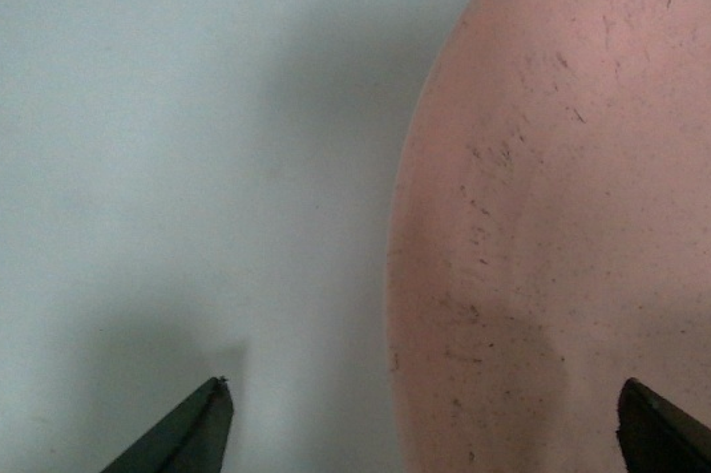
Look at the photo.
Report the horizontal and vertical correction that brings the gripper in line with the pink plate at (592, 237). (in cm) -> Right: 4.3 cm / up: 1.6 cm.
remaining fingertip advance to the pink plate at (592, 237), in cm? -> Approx. 3.1 cm.
